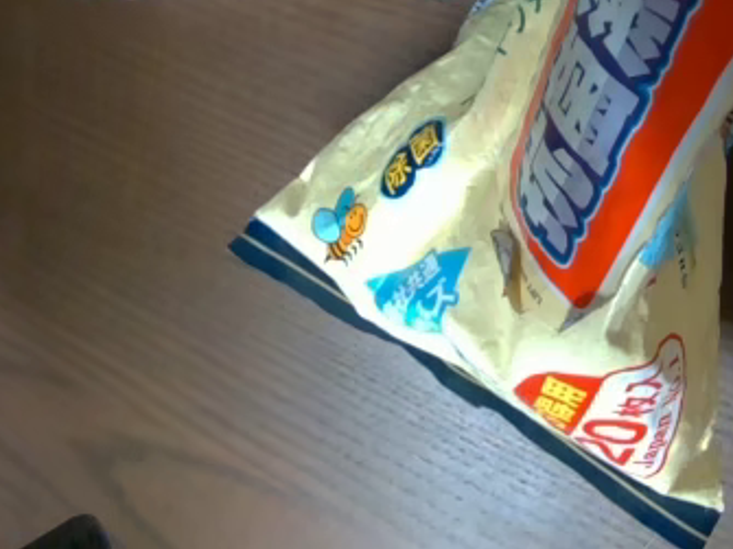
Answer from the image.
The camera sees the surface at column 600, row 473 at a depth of one hundred fifty-five millimetres.
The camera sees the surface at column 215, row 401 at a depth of two hundred seventy-two millimetres.
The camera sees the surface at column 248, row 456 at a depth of two hundred seventy-four millimetres.
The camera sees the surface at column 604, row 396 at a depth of one hundred eighteen millimetres.
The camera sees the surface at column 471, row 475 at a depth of two hundred thirty millimetres.
